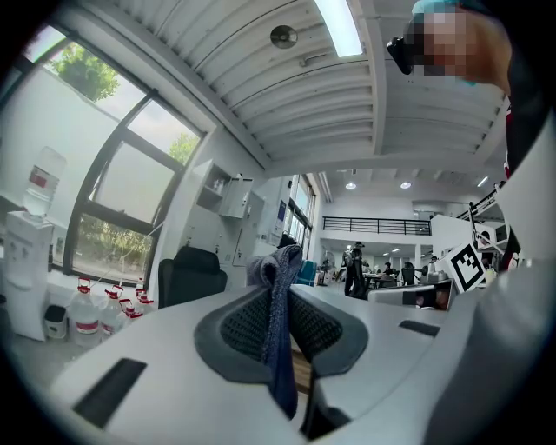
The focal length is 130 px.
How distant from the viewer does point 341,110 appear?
1.322m

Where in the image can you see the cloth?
[276, 322]

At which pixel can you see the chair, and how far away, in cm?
(187, 274), 85.8 cm

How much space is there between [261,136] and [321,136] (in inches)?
39.06

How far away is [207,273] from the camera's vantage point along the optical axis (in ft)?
3.143

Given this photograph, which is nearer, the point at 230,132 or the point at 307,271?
the point at 230,132

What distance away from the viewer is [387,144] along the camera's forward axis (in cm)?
150.7

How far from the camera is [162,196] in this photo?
1334 mm

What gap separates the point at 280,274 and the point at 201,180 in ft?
4.085

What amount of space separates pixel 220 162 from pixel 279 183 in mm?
1687

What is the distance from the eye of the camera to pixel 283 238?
133.33 inches

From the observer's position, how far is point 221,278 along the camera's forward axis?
40.04 inches

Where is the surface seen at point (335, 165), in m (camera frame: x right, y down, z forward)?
(0.956, -0.893, 1.950)

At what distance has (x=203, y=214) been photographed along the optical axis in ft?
3.535

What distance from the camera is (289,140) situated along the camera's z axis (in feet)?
6.619

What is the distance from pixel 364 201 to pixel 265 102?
23.631ft

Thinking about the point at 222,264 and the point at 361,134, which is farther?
the point at 361,134

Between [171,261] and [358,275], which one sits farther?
[358,275]

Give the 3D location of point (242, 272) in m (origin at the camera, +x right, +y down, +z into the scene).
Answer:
(-0.412, 0.633, 1.526)
